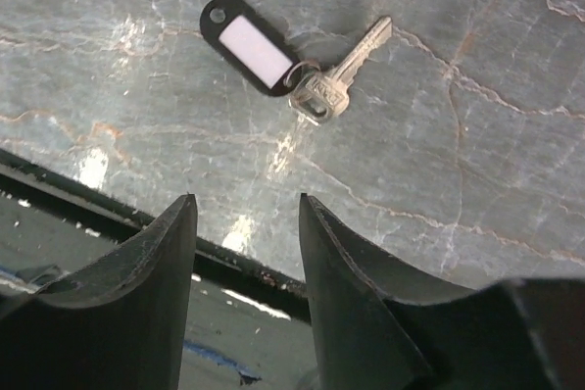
Is the black tag more than 9 millimetres in width?
yes

